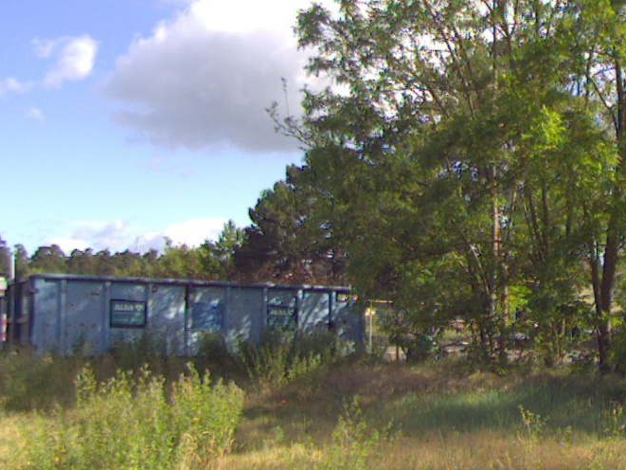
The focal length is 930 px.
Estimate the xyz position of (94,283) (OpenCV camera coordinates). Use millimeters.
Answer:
(-3811, 856, 17519)

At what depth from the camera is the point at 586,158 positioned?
11.0 meters

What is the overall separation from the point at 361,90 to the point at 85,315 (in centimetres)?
626

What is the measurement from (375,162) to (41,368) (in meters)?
7.91

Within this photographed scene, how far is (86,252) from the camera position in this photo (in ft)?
63.9

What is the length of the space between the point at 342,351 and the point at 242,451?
24.1ft

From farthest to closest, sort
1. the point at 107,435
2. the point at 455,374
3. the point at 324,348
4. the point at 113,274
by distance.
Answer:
the point at 113,274 > the point at 324,348 > the point at 455,374 > the point at 107,435

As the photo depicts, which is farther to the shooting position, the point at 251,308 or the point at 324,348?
the point at 251,308

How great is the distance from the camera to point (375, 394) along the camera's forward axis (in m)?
12.1

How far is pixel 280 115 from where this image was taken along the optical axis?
20.0 metres

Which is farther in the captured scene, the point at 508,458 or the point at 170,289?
the point at 170,289

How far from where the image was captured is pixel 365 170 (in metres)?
17.1

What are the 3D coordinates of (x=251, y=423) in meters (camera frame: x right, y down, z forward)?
(-0.67, 2.05, 10.70)

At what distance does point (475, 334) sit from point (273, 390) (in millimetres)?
3935

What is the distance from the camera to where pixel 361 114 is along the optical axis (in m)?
15.3

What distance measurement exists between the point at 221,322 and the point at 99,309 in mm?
2254

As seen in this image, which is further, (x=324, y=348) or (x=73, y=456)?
(x=324, y=348)

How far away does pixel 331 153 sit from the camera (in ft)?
49.6

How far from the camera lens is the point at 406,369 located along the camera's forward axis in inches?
557

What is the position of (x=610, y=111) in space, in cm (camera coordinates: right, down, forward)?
(471, -191, 1439)

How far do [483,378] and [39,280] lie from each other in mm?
8299

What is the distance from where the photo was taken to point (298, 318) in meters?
19.1

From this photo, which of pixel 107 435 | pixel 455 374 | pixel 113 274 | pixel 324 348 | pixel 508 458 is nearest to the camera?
pixel 107 435
